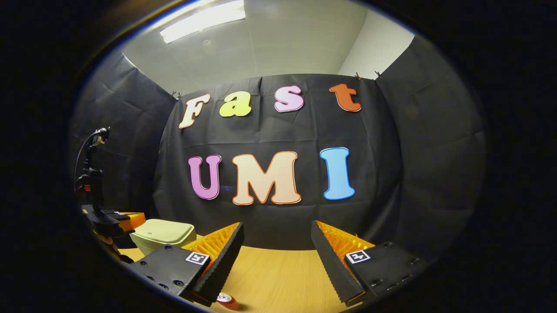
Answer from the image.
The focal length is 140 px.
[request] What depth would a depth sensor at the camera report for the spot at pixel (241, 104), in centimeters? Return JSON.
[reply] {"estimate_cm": 87.8}
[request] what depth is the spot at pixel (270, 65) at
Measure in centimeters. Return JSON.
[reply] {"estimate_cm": 196.9}
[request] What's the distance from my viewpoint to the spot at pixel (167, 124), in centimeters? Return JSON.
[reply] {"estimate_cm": 90.4}
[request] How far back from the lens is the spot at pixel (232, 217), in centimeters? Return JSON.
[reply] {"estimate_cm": 70.3}
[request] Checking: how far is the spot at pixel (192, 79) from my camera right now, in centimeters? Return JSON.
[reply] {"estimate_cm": 193.5}
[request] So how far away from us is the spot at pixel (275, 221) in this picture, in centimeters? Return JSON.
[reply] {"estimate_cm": 67.0}
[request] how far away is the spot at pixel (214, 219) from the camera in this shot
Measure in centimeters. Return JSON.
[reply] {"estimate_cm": 71.0}
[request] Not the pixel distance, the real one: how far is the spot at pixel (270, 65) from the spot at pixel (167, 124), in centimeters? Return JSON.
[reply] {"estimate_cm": 207.3}
